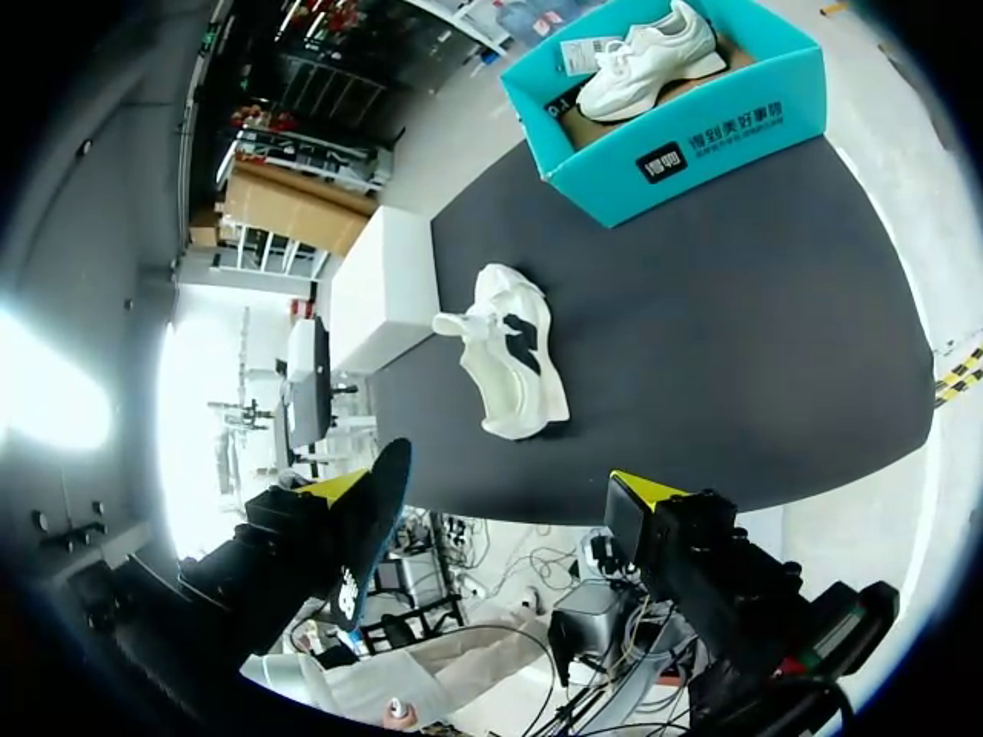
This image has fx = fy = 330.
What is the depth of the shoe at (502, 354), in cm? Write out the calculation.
Physical size ~ 13.3 cm
Opposite edges: (467, 372), (547, 332)
Apparent size = sqrt((547 - 467)**2 + (372 - 332)**2) = 89 px
Depth = focal length * physical size / apparent size = 330 * 13.3 / 89 = 49.3 cm
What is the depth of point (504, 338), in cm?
44.7
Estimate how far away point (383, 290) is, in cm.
61.4
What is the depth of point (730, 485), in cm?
28.7
